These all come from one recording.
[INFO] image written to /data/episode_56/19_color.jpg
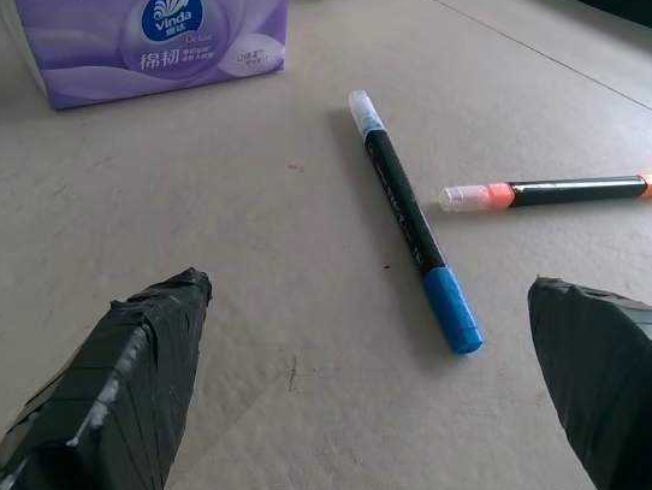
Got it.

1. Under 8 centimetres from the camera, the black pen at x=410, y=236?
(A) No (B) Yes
(A)
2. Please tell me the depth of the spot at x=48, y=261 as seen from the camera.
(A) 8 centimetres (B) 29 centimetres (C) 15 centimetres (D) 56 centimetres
(C)
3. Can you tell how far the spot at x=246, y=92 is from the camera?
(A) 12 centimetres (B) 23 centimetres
(B)
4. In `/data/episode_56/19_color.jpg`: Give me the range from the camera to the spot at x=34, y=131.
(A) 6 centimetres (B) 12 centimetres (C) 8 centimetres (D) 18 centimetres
(D)
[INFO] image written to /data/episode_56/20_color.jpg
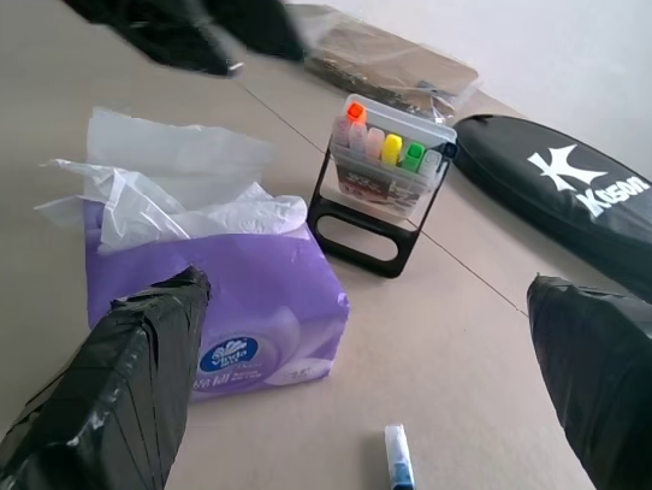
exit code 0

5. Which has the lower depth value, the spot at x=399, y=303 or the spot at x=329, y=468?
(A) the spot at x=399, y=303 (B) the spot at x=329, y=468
(B)
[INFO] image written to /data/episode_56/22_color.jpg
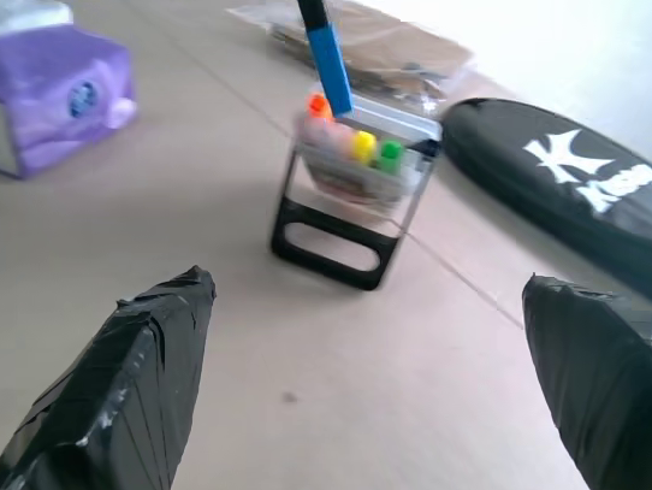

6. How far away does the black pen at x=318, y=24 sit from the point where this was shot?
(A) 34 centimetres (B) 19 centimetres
(B)
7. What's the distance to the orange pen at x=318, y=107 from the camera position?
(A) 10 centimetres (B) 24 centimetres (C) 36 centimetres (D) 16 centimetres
(B)
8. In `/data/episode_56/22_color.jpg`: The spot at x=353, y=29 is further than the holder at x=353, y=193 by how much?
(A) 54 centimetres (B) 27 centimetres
(B)
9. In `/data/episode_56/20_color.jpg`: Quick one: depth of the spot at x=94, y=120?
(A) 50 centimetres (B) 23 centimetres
(B)
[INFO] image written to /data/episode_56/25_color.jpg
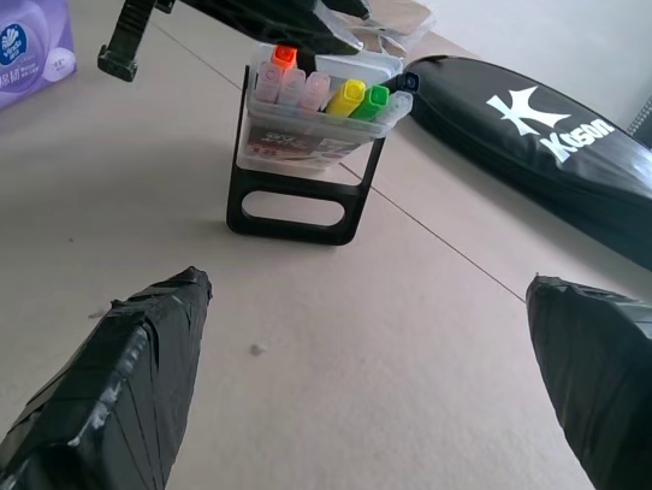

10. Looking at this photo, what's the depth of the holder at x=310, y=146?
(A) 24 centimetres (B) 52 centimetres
(A)
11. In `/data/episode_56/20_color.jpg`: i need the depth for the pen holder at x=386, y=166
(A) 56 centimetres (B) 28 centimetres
(B)
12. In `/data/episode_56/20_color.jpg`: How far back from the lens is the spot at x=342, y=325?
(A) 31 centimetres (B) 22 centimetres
(B)
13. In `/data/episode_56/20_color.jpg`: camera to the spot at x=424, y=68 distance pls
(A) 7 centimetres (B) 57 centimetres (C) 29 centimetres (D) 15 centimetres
(B)
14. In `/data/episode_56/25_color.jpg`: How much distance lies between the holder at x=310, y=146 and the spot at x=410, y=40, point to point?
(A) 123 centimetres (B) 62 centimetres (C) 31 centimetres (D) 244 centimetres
(C)
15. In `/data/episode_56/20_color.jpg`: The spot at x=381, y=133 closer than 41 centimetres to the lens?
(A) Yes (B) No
(A)
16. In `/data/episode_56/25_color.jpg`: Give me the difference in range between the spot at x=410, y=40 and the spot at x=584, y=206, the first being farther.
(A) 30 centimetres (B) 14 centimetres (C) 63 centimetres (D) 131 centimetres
(B)
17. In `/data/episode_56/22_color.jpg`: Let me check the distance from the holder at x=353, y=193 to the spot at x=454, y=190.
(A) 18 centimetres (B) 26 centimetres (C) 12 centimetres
(A)
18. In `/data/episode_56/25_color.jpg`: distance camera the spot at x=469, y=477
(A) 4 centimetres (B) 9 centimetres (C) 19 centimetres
(C)
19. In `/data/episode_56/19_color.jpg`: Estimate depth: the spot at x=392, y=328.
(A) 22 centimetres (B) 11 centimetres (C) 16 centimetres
(C)
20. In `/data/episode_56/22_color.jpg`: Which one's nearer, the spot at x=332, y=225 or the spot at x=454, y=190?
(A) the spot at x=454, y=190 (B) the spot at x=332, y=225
(B)
